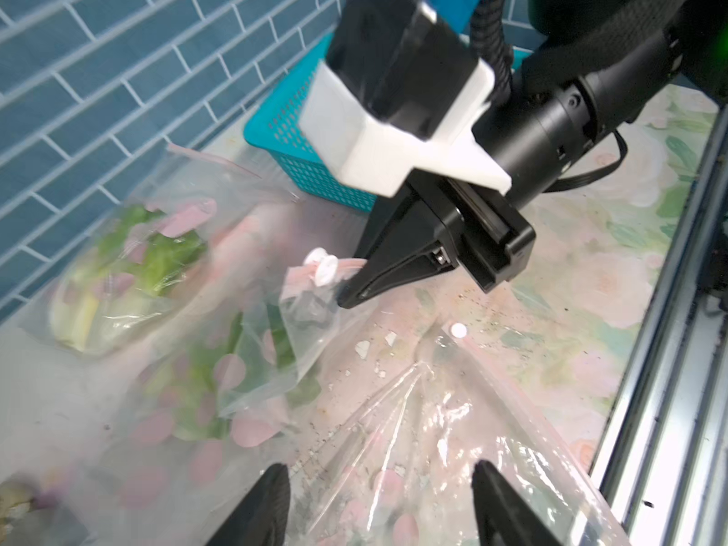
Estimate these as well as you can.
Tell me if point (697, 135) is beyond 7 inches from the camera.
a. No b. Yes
b
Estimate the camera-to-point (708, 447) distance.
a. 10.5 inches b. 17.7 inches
a
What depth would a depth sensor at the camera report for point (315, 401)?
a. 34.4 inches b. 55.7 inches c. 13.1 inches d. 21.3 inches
c
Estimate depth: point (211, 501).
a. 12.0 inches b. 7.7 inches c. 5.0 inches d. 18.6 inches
a
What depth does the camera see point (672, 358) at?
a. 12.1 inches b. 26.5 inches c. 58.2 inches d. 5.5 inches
a
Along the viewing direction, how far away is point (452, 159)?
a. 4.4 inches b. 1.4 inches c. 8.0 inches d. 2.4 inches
a
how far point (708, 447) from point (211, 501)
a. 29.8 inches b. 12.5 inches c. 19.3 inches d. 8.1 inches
c
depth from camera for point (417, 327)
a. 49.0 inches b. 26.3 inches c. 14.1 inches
c
